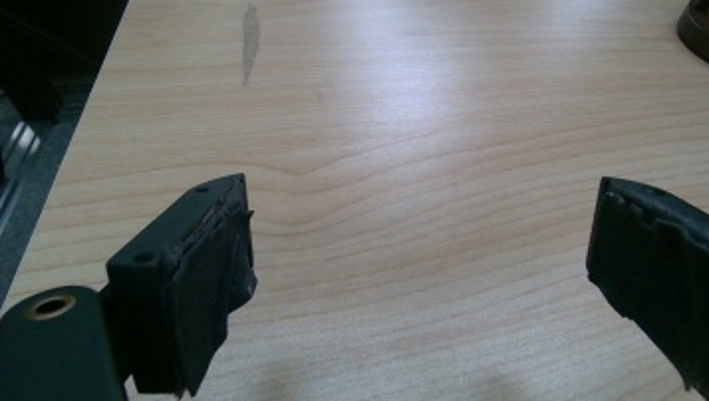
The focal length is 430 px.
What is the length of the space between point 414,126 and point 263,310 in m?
0.10

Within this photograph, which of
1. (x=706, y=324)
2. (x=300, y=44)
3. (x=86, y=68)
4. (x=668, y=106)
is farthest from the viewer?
(x=86, y=68)

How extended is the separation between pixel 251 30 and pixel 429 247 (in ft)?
0.58

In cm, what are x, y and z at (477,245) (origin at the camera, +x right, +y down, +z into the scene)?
(4.3, 1.5, 14.8)

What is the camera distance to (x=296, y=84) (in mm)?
215

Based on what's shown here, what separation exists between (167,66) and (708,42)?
29.6 centimetres

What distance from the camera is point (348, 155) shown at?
7.05 inches

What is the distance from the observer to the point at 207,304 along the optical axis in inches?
3.03

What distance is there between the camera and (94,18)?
1195 millimetres

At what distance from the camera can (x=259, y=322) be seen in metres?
0.13

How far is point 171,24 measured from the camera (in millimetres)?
259

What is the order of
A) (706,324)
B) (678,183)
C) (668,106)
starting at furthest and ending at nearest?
1. (668,106)
2. (678,183)
3. (706,324)

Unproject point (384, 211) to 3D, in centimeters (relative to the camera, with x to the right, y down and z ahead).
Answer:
(1.1, 0.4, 15.8)

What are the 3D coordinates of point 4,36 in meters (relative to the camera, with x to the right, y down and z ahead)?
(-0.876, -0.412, 1.117)

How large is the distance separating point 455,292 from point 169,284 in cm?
9.3

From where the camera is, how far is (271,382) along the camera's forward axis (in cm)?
11.8

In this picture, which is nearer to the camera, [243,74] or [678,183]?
[678,183]

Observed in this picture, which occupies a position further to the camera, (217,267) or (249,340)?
(249,340)

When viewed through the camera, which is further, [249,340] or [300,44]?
[300,44]

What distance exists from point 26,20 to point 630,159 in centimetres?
144.5

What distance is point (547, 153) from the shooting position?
179 mm

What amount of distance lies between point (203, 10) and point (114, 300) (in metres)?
0.25

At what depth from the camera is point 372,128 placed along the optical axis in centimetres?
19.1
